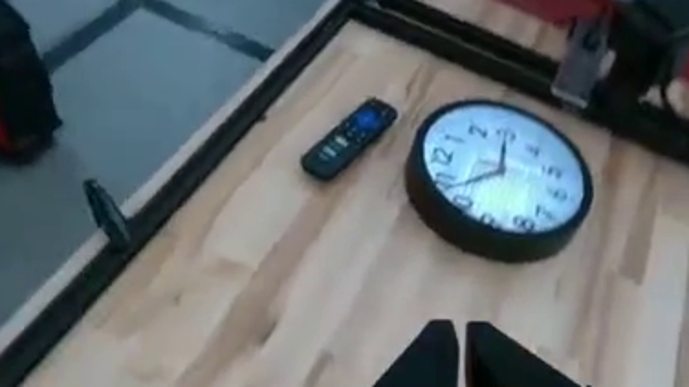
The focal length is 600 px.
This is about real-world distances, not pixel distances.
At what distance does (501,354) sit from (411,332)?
0.503 m

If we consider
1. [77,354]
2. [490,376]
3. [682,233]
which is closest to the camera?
[490,376]

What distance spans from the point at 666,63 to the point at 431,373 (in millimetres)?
767

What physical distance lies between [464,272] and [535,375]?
0.571 meters

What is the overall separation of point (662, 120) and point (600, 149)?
101 mm

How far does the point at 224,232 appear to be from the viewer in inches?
25.11

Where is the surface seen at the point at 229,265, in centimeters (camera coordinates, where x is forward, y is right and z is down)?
(60.7, -11.3, 7.3)

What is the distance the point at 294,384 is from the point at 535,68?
61.3 centimetres

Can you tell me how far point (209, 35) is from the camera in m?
2.214

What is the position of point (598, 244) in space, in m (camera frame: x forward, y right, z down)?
(0.691, 0.309, 0.062)

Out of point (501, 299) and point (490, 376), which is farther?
point (501, 299)

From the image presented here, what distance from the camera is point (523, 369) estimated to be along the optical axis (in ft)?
0.259

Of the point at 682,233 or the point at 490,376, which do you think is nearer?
the point at 490,376

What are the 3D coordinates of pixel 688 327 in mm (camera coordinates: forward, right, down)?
(616, 385, 149)

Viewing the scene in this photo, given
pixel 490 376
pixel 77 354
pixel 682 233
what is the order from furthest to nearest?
pixel 682 233 > pixel 77 354 > pixel 490 376

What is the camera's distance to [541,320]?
60.1 centimetres

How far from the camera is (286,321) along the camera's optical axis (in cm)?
56.7

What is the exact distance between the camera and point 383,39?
952 millimetres

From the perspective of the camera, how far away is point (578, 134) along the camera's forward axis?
84.4 cm

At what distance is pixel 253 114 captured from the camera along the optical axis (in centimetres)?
75.1

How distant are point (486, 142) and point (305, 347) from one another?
35.2 cm

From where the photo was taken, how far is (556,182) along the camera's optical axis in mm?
692

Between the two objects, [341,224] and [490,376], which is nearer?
[490,376]
